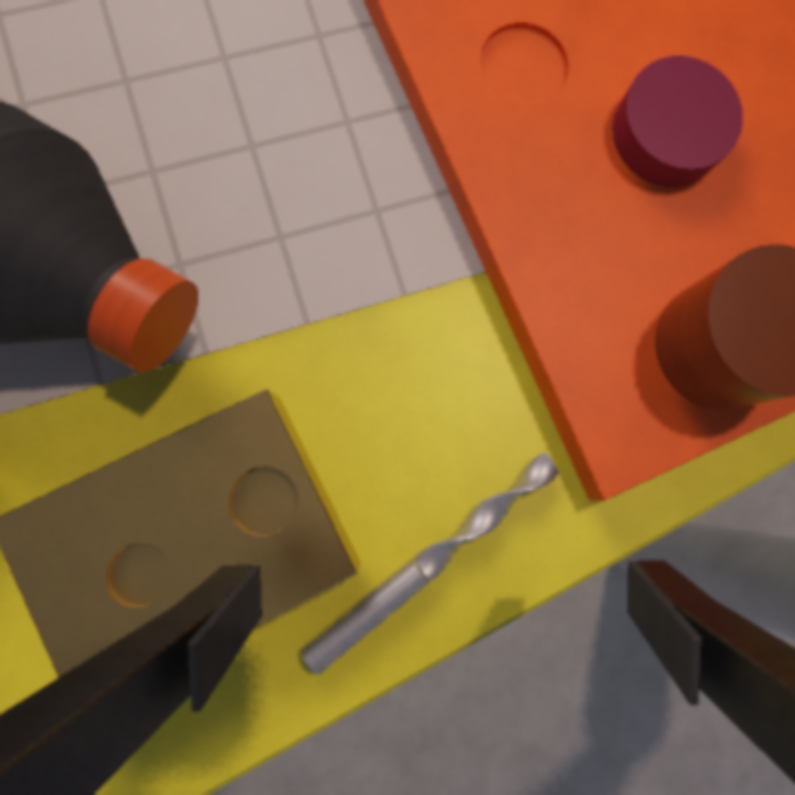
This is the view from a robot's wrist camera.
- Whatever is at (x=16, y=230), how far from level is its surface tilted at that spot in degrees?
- about 34 degrees
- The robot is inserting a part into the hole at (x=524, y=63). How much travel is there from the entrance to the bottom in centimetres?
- about 0.3cm
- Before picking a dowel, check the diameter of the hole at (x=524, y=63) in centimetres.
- about 3.2cm
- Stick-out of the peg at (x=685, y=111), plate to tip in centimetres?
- about 1.4cm
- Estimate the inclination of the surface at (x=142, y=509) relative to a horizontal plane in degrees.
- about 0 degrees
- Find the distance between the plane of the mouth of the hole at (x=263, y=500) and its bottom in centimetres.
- about 0.5cm
